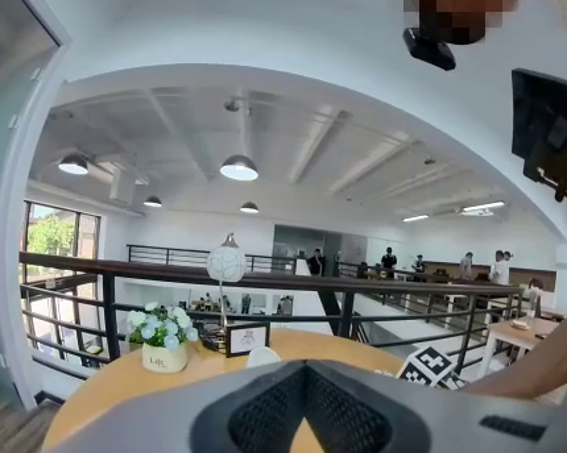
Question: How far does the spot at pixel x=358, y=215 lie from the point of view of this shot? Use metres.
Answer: The camera is 5.998 metres from the spot at pixel x=358, y=215.

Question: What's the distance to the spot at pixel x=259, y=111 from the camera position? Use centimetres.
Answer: It's 322.2 centimetres away.

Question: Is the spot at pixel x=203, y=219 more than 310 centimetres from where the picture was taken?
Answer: Yes

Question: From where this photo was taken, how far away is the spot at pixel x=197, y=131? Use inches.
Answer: Depth: 152.2 inches.

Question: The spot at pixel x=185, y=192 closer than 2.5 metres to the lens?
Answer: No

